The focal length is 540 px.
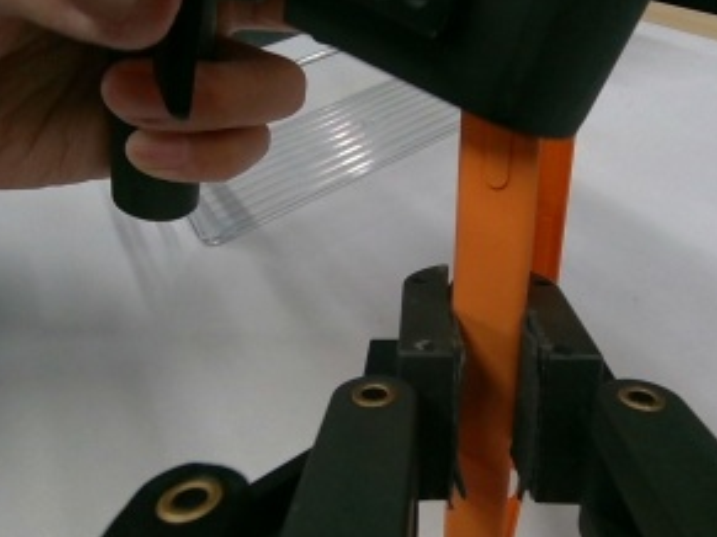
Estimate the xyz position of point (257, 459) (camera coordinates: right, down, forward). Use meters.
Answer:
(-0.034, 0.067, 0.191)

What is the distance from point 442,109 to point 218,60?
234 mm

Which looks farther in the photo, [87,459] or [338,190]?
[338,190]

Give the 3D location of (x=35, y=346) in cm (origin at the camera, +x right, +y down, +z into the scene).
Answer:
(-14.5, 3.5, 26.0)

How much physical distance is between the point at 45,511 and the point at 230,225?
15.2 cm

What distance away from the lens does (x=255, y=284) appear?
0.850 ft

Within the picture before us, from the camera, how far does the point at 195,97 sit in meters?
0.14

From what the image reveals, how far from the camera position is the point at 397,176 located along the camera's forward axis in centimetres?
30.3

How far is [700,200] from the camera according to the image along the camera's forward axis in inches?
9.39

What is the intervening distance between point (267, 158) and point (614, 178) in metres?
0.21

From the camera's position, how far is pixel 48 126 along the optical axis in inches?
6.08

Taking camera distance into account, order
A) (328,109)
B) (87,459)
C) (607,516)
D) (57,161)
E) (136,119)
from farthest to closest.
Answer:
(328,109) → (87,459) → (57,161) → (136,119) → (607,516)

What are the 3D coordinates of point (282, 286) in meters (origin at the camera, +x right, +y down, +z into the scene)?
(-0.034, 0.009, 0.255)

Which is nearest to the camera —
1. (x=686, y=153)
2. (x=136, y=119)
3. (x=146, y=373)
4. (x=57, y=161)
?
(x=136, y=119)

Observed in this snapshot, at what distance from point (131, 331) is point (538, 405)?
22.0 centimetres

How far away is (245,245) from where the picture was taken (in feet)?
0.93

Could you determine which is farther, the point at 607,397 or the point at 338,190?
the point at 338,190

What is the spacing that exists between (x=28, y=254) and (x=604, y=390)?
330 mm

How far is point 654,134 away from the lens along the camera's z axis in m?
0.29

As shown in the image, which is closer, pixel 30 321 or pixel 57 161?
pixel 57 161

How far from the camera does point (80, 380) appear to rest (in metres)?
0.24

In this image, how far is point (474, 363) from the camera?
0.08 metres

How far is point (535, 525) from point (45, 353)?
0.720 ft
